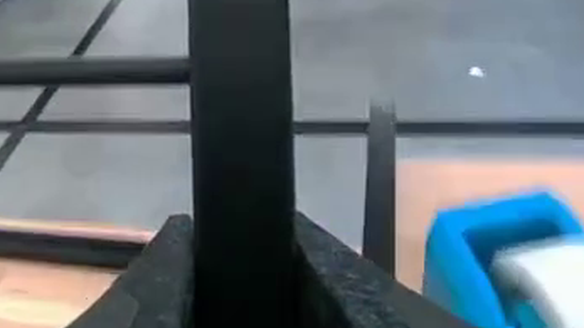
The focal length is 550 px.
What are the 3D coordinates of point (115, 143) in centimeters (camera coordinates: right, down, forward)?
(-61.4, -7.0, 182.6)

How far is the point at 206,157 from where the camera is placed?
8.0 cm

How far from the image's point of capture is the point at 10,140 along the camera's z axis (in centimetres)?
190.9

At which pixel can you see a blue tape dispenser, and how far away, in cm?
(532,264), 15.7 cm

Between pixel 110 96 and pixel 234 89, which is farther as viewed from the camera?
pixel 110 96

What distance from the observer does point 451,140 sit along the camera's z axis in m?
1.620

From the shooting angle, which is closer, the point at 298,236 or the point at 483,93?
the point at 298,236

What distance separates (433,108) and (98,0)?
5.829ft

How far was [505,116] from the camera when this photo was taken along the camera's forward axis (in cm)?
166.5

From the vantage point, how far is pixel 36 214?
1629 millimetres

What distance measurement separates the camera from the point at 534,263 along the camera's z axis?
6.19 inches

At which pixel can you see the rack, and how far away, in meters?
(238, 63), 0.079 meters

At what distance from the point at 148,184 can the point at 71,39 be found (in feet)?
3.656

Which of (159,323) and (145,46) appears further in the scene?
(145,46)

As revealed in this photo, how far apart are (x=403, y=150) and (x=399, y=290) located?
1.561 metres

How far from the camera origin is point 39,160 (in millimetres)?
1815

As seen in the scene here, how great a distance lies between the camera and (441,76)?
182.3cm

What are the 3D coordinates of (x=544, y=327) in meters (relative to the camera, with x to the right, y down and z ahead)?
(0.061, 0.040, 0.150)

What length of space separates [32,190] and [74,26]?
1.086 m
